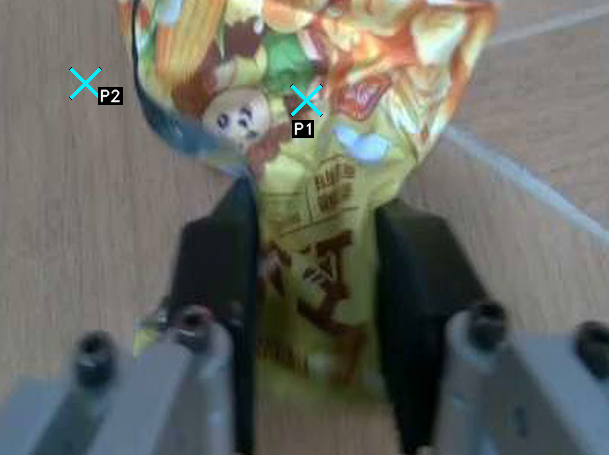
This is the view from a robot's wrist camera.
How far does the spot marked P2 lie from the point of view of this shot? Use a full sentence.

From where the picture was taken, the spot marked P2 is about 15.6 cm away.

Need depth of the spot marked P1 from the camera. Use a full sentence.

The camera is separated from the spot marked P1 by 11.6 cm.

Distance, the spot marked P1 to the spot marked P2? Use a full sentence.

Measured point to point, the spot marked P1 and the spot marked P2 are 8.3 cm apart.

